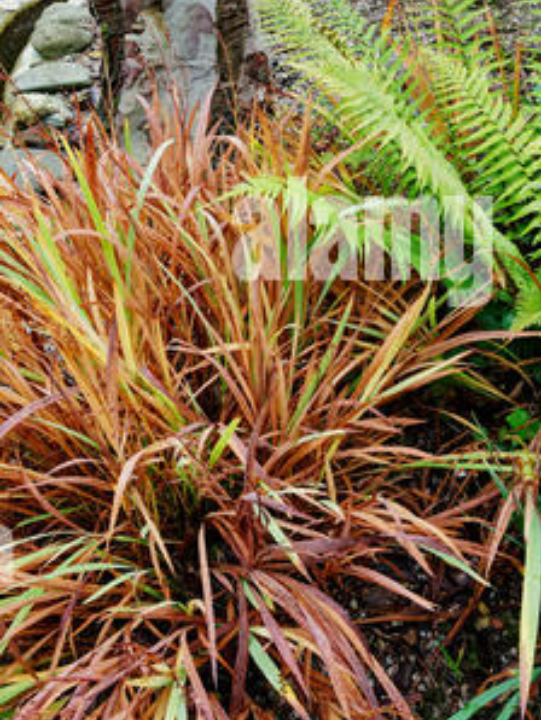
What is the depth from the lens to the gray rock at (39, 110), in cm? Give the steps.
Edge pixels: (9, 110), (71, 110)
True size across the view ≈ 28.8 cm
Apparent size = 71 - 9 = 62 px
Focal length ≈ 760 px
Distance from the camera = focal length × true size / apparent size = 760 × 28.8 / 62 = 353.0 cm
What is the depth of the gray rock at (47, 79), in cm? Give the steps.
Edge pixels: (12, 80), (91, 73)
True size across the view ≈ 38.6 cm
Apparent size = √((91 - 12)² + (80 - 73)²) = 79 px
Distance from the camera = focal length × true size / apparent size = 760 × 38.6 / 79 = 371.3 cm
